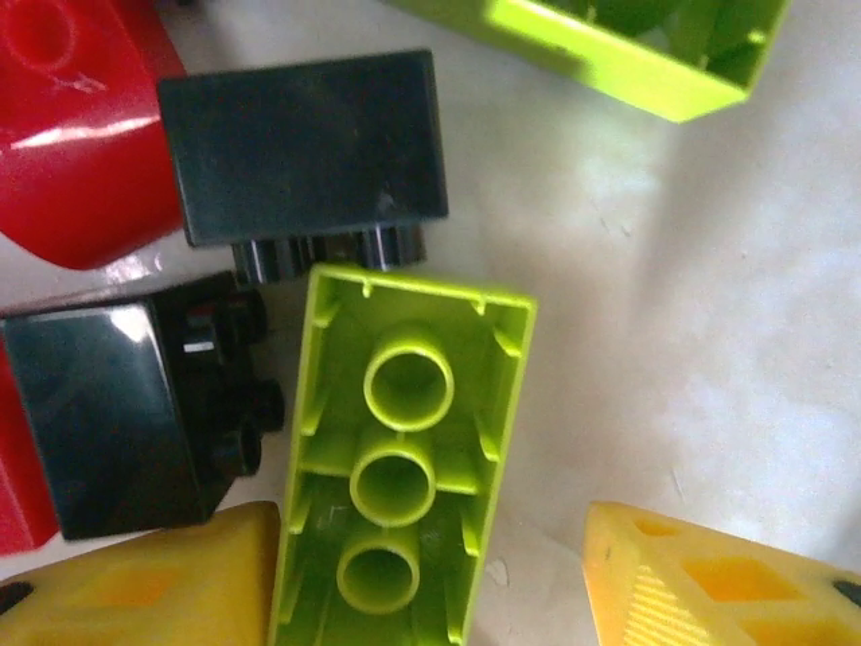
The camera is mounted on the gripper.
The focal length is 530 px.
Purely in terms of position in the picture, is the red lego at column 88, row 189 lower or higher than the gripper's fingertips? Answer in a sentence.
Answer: In the picture, the red lego at column 88, row 189 appears higher than the gripper's fingertips.
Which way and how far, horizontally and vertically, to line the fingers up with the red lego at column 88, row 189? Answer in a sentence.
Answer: Correction is 4.9cm left and 5.8cm up.
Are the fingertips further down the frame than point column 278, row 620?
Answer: No.
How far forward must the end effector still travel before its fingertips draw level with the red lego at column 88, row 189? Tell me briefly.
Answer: The red lego at column 88, row 189: 0.7cm.
